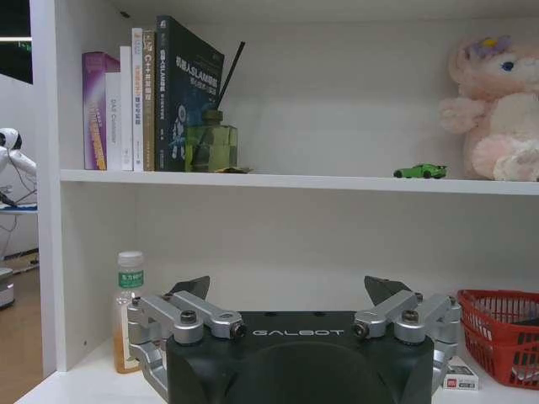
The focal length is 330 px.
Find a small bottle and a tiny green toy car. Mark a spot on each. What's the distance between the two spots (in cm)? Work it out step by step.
Small bottle: at (130, 260), depth ≈ 55.9 cm
Tiny green toy car: at (422, 170), depth ≈ 52.7 cm
Offset in the image plane ≈ 50.2 cm
Depth offset = 55.9 - 52.7 = 3.2 cm
Total distance = √(offset in the image plane² + depth offset²) = √(50.2² + 3.2²) = 50.3 cm
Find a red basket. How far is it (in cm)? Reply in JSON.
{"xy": [502, 345], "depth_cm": 54.6}
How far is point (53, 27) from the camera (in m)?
0.508
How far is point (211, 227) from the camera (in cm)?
75.7
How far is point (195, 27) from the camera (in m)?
0.715
